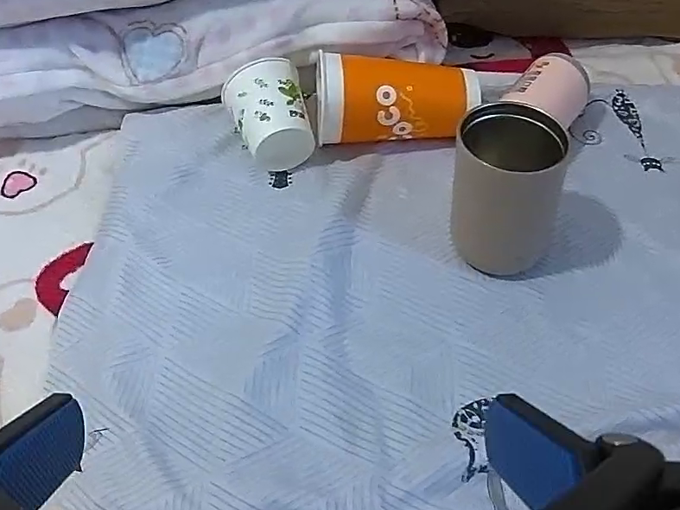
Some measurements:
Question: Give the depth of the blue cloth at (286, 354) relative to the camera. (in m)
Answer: roughly 0.419 m

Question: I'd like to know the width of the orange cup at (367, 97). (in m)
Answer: roughly 0.066 m

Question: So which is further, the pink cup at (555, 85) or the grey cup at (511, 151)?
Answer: the pink cup

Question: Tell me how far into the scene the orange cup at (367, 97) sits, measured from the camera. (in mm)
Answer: roughly 502 mm

